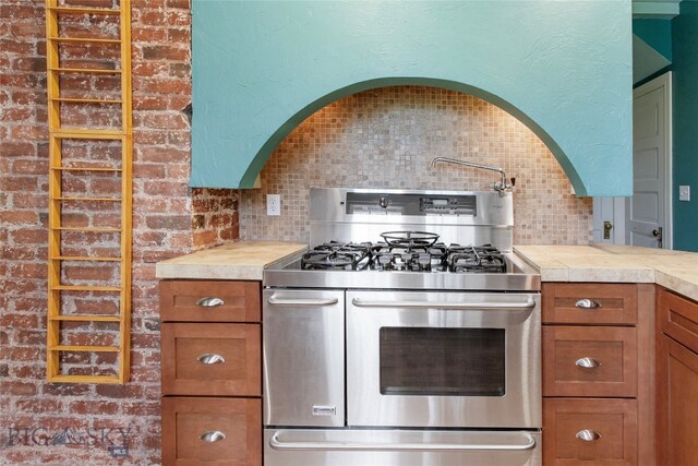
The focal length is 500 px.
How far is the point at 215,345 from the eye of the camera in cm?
187

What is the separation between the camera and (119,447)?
220 cm

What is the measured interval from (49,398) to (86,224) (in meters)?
0.78

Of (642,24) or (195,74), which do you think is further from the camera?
(642,24)

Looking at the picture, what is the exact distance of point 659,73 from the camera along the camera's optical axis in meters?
3.95

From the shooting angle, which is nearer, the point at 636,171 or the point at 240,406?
the point at 240,406

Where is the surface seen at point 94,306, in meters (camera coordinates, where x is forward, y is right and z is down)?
(2.17, -1.10, 0.32)

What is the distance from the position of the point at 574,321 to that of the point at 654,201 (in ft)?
9.28

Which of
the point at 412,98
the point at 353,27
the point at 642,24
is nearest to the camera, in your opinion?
the point at 353,27

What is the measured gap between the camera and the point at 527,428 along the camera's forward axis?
1815 mm

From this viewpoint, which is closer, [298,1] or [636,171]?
[298,1]

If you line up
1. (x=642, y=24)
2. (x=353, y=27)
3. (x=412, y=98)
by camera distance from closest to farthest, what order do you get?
(x=353, y=27)
(x=412, y=98)
(x=642, y=24)

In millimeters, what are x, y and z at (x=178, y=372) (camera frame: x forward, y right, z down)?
(1881, -639, 523)

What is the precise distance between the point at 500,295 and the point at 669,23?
320 centimetres

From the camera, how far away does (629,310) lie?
1784mm

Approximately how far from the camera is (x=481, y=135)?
2570mm

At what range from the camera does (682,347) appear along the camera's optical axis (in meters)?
1.59

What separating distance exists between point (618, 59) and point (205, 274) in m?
1.90

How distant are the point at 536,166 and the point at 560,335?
1060 mm

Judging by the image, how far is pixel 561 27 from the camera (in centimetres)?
212

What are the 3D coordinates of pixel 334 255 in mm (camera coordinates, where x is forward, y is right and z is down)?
(2064, -61, 94)

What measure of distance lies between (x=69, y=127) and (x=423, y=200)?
1640 millimetres

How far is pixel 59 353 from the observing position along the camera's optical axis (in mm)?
2168
